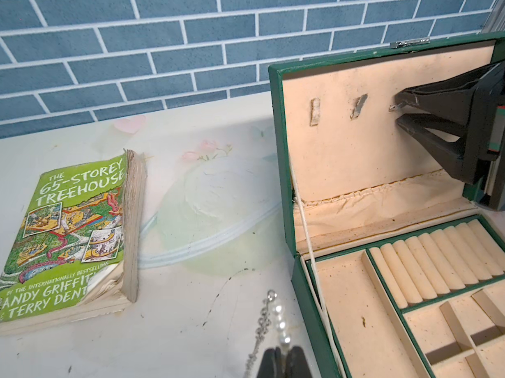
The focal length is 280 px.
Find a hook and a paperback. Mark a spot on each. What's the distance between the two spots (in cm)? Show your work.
Hook: at (396, 106), depth: about 24.1 cm
Paperback: at (68, 243), depth: about 30.4 cm
Gap in the image plane: about 35.7 cm
Depth gap = 30.4 - 24.1 = 6.3 cm
Total distance = sqrt(gap in the image plane^2 + depth gap^2) = sqrt(35.7^2 + 6.3^2) = 36.3 cm
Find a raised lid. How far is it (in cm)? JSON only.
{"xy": [346, 152], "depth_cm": 25.3}
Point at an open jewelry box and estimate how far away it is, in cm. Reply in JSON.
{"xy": [301, 286], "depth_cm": 26.9}
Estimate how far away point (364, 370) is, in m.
0.226
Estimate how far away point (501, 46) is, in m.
0.243
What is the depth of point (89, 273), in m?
0.281
